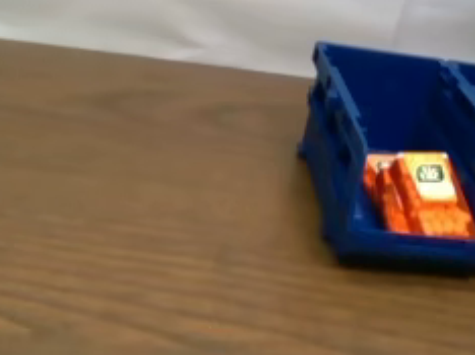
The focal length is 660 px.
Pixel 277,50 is 0.024 m above the table.
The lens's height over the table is 0.246 m.
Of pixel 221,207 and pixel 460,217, pixel 221,207 is lower.
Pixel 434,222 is 0.033 m above the table.
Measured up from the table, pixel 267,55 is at 0.017 m.
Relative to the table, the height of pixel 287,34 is 0.040 m.
